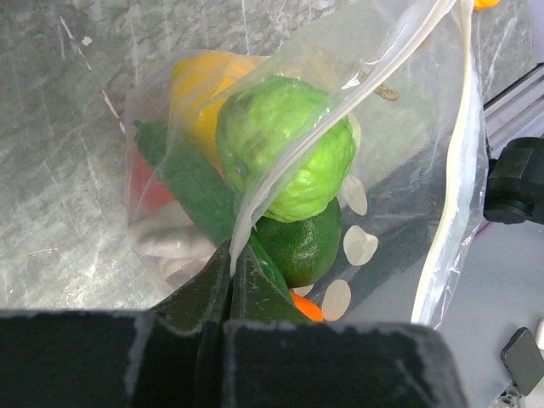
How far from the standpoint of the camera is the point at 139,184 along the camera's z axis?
30.9 cm

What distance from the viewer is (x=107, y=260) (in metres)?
0.307

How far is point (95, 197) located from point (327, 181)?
207 mm

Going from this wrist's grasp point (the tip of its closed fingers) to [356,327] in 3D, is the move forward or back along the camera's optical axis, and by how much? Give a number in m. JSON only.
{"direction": "back", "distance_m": 0.114}

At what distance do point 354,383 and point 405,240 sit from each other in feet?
1.591

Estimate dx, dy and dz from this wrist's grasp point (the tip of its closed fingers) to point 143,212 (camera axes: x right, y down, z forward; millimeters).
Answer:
(-91, -11, 143)

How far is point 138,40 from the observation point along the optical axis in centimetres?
29.5

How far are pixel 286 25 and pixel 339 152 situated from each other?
9.27 inches

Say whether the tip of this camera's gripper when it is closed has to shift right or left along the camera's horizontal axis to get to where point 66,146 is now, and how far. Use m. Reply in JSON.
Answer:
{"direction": "left", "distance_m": 0.148}

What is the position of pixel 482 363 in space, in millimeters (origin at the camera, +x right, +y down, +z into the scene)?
(356, 270, 633)

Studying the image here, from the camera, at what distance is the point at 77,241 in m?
0.293

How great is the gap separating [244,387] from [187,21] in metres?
0.339

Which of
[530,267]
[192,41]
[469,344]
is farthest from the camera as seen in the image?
[530,267]

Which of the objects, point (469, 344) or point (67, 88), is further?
point (469, 344)

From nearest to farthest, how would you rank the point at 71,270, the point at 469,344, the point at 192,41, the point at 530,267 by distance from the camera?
the point at 71,270 < the point at 192,41 < the point at 469,344 < the point at 530,267

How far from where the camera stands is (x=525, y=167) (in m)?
0.386

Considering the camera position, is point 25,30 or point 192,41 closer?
point 25,30

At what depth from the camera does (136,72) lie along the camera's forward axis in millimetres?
298

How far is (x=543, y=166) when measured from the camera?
14.94 inches

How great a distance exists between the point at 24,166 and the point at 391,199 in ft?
1.264

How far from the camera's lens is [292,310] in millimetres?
78

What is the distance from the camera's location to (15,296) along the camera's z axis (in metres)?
0.276

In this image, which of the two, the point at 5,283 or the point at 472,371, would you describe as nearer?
the point at 5,283

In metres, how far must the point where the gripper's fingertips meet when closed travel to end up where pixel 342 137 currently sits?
0.077

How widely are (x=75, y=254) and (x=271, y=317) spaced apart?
27.1cm

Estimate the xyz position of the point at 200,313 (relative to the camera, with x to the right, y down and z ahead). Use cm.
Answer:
(-1.5, 2.3, 7.7)

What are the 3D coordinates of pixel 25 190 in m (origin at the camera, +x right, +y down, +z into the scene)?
(-0.189, -0.010, 0.269)
